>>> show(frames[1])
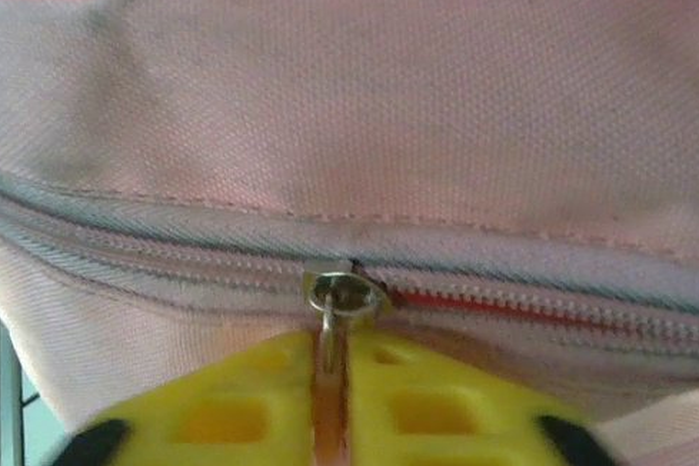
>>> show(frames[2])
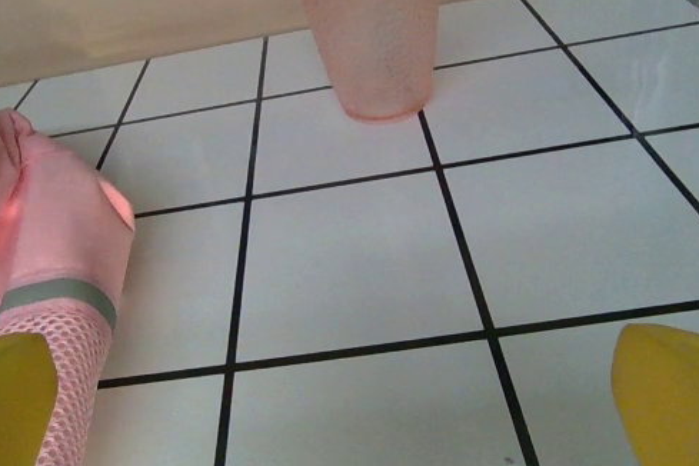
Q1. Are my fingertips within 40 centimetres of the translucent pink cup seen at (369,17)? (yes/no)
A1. Yes.

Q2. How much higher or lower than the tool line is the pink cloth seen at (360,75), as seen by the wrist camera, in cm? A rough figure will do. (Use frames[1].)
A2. up by 5

